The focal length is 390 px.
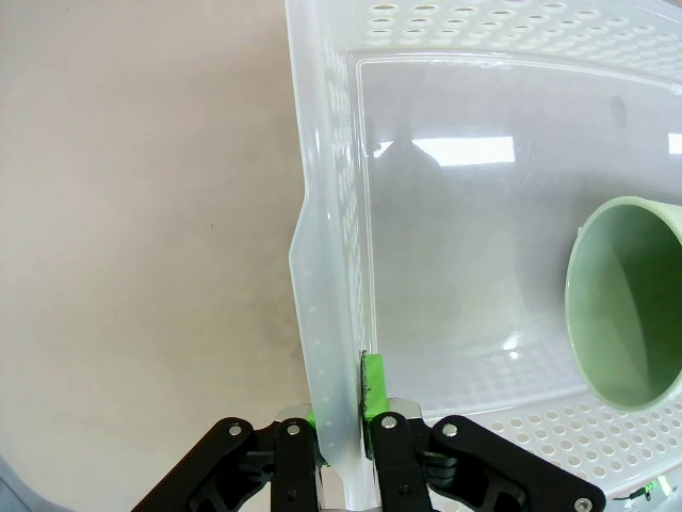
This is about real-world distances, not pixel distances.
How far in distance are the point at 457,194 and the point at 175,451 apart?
0.25 metres

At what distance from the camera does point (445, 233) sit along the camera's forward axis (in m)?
0.18

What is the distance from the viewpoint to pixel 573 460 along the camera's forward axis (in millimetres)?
183

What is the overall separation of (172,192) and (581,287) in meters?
0.23

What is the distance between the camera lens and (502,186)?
178 millimetres

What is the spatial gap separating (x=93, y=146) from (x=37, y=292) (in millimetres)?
103

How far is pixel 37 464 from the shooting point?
248mm

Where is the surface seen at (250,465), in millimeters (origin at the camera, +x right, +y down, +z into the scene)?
(-23, 56, 96)

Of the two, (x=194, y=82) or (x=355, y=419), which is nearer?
(x=355, y=419)

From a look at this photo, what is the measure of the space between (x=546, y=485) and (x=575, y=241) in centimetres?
15.4

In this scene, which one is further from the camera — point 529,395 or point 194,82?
point 529,395

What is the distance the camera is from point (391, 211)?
18.4 cm

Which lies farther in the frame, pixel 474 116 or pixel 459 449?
pixel 474 116

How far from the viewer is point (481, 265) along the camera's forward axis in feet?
0.62

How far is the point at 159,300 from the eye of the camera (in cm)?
20.2

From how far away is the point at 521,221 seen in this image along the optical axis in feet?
0.60

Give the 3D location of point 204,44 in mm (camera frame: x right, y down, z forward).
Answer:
(-63, -108, 161)

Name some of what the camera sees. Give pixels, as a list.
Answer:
- mint cup (629, 310)
- basket (321, 267)
